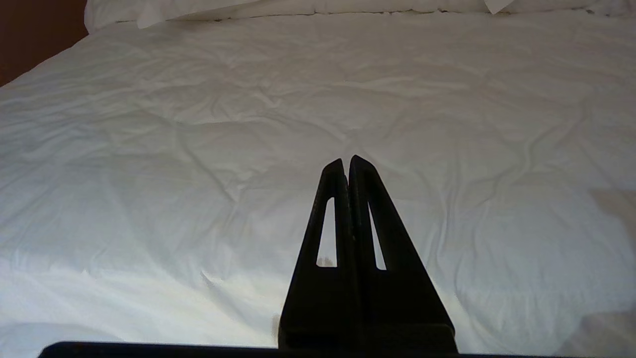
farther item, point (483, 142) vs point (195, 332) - point (483, 142)
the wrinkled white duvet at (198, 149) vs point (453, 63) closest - the wrinkled white duvet at (198, 149)
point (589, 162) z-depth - 50.0 centimetres
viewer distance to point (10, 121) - 62.0 centimetres
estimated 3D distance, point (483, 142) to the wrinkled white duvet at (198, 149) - 48.3 centimetres
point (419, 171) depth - 49.2 centimetres
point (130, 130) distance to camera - 59.1 centimetres
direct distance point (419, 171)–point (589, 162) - 27.1 centimetres
